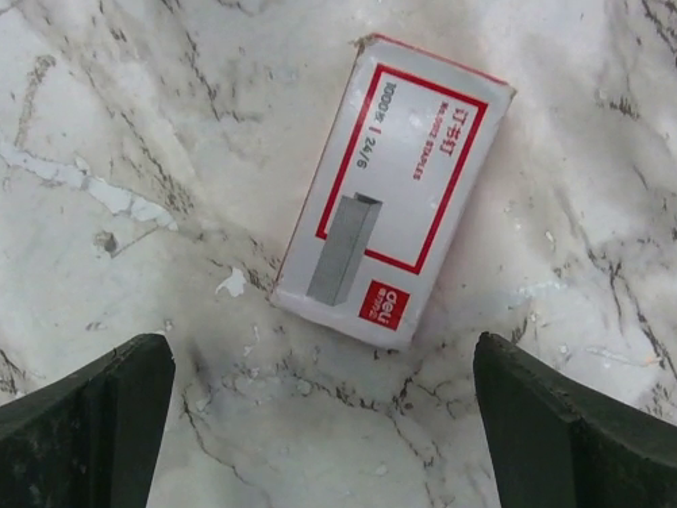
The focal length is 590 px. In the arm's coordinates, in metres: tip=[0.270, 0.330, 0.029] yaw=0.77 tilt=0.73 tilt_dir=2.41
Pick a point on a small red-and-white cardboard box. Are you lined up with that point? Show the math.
Small red-and-white cardboard box: pixel (423, 108)
Where the gripper would land, going straight down: (326, 331)
Offset right in the image ≈ 0.025 m
Offset up in the image ≈ 0.057 m
Image right, in the arm's axes = (cos(yaw), sin(yaw)) = (cos(0.77), sin(0.77)) = (0.718, 0.696)
Image up, in the arm's axes = (-sin(yaw), cos(yaw)) = (-0.696, 0.718)
Move = offset right × image right + offset up × image up = 0.025 × (0.718, 0.696) + 0.057 × (-0.696, 0.718) = (-0.022, 0.058) m
Goal = tip + move = (0.270, 0.330) + (-0.022, 0.058) = (0.248, 0.388) m
Length of the move = √((-0.022)² + 0.058²) = 0.062 m
Lined up (within 0.02 m)? 0.062 ≥ 0.02, so no
